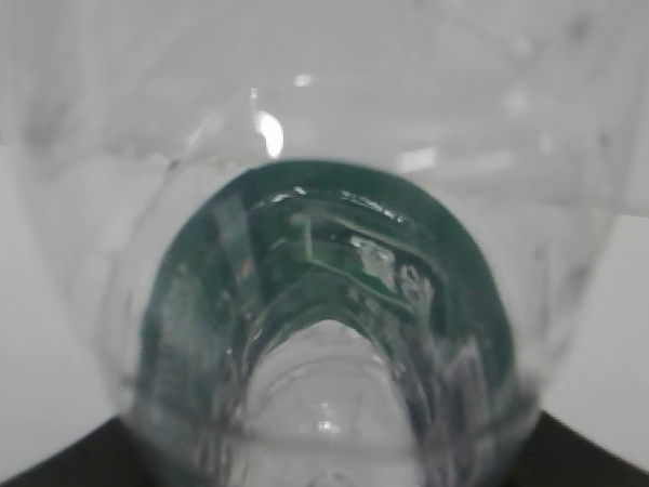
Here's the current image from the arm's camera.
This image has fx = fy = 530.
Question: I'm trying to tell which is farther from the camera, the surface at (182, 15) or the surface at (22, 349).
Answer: The surface at (182, 15).

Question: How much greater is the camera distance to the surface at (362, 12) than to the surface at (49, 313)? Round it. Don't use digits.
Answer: Six centimetres.

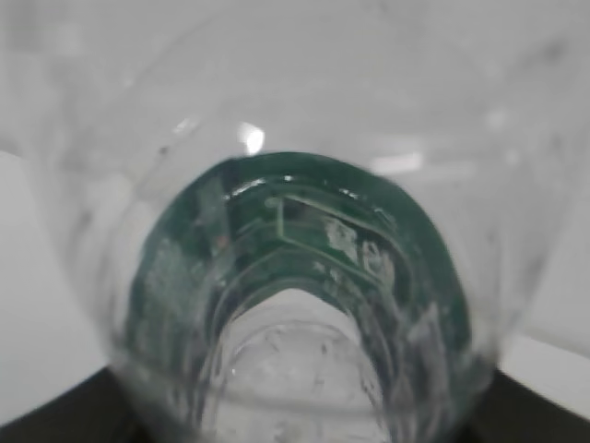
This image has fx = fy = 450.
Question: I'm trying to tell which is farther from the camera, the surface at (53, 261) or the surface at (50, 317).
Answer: The surface at (53, 261).

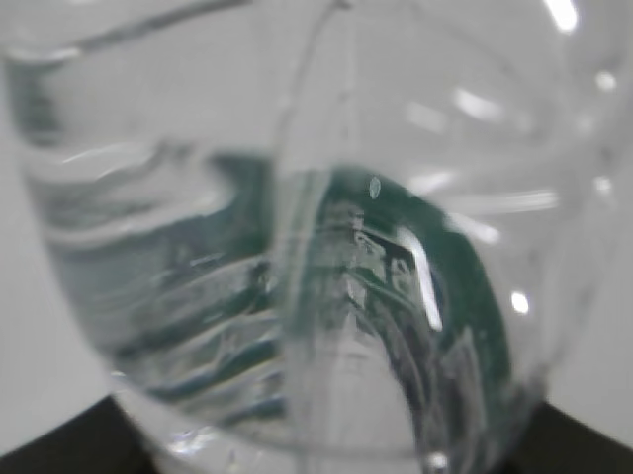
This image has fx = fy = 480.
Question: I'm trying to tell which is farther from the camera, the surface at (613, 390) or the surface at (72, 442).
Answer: The surface at (613, 390).

